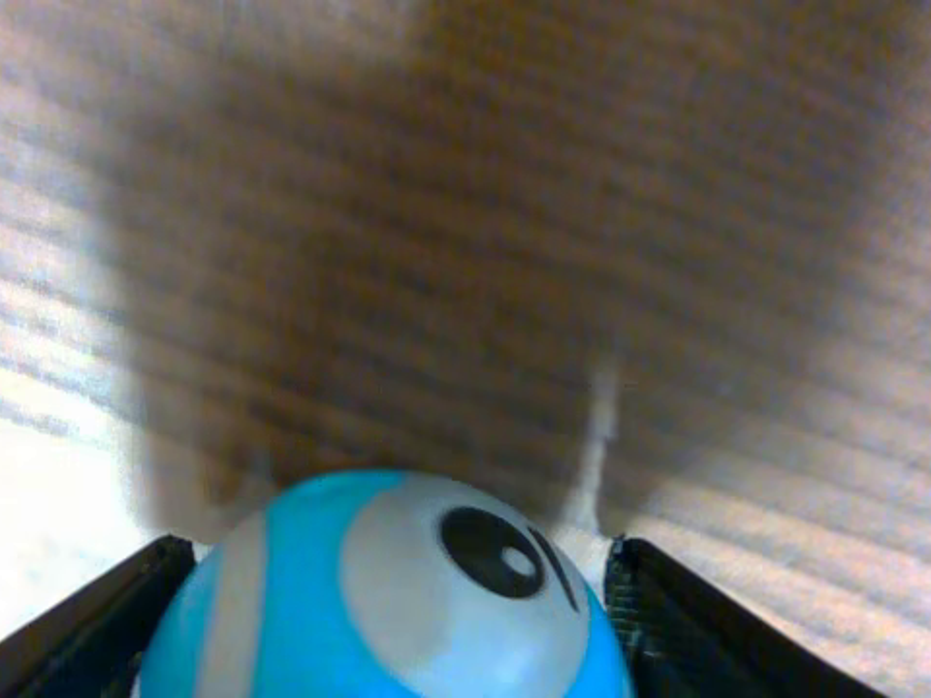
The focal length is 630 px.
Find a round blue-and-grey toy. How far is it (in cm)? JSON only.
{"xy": [386, 588], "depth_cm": 6.6}
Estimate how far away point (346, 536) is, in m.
0.072
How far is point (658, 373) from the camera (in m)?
0.092
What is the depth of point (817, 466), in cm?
9.8
